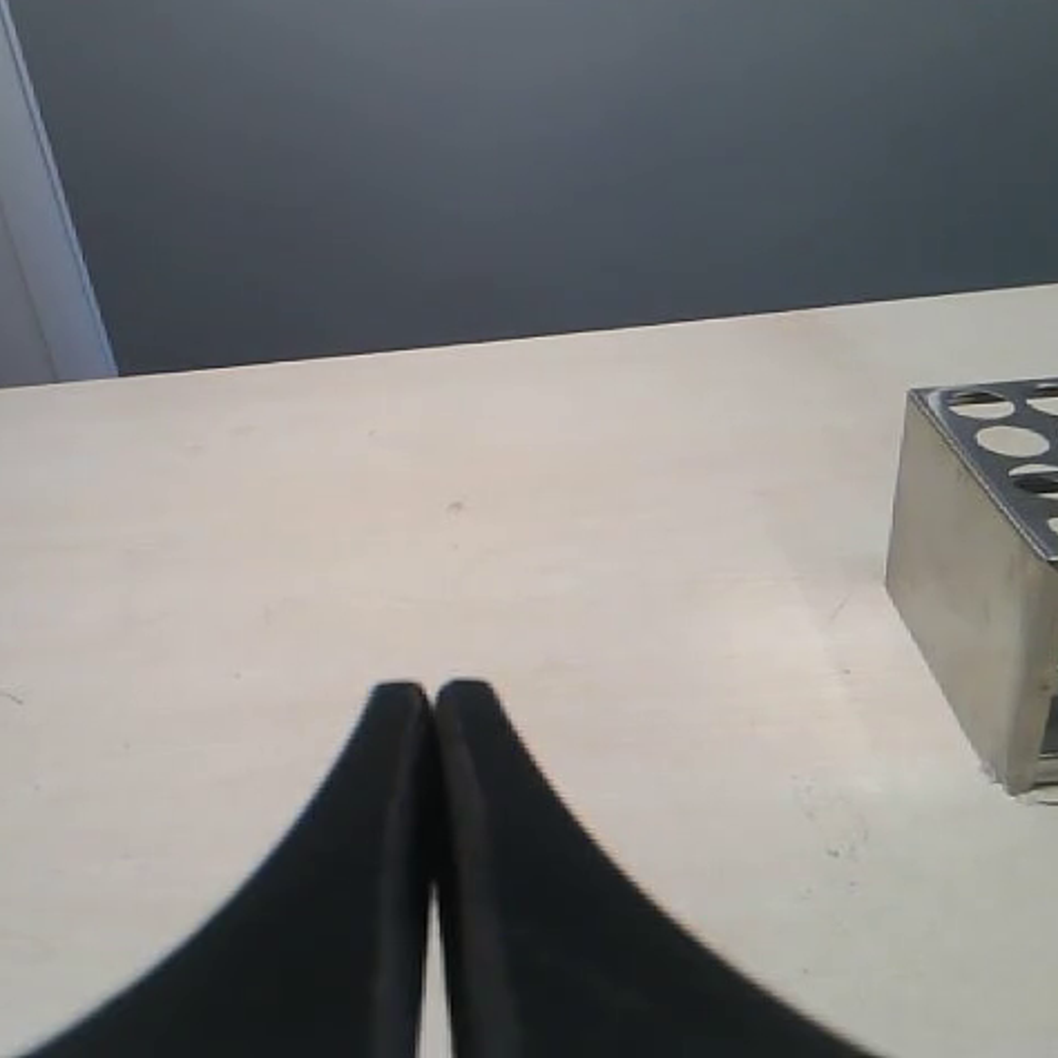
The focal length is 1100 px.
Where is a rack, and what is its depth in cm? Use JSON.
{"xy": [969, 568], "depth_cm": 36.1}
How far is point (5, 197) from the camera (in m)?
0.98
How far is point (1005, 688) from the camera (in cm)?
33.9
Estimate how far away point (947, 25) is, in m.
0.89
